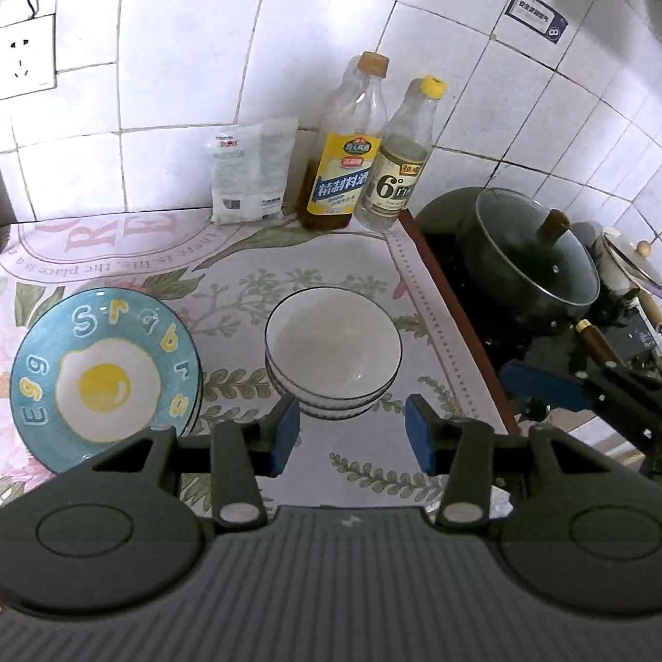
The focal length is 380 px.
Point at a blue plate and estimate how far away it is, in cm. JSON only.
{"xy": [108, 364], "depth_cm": 30.6}
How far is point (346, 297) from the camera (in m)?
0.349
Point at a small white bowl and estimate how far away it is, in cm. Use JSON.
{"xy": [331, 343], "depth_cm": 32.4}
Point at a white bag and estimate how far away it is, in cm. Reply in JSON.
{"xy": [249, 157], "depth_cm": 41.6}
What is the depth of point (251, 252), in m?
0.462
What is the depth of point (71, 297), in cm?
30.1
